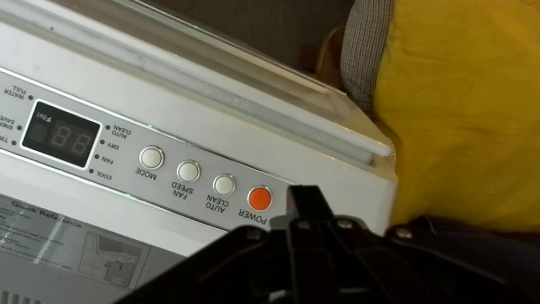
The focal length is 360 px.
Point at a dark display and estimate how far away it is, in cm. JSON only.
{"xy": [61, 135], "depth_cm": 23.2}
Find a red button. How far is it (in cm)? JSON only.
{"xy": [259, 196], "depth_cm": 25.3}
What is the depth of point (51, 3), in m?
0.227
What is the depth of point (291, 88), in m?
0.304
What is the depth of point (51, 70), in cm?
22.6
